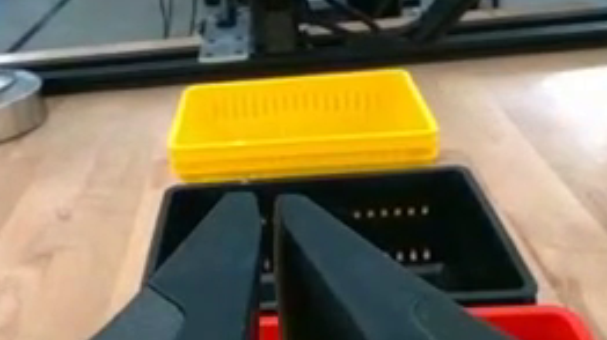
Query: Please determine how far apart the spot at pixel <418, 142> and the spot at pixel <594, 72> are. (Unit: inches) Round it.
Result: 14
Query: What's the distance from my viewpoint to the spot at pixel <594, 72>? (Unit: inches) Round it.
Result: 28
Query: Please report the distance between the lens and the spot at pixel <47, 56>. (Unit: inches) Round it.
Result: 32
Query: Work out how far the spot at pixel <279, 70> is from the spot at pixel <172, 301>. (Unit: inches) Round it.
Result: 27
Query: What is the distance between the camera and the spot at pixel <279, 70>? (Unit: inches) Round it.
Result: 29
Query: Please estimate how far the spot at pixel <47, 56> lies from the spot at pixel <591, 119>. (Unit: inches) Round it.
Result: 22
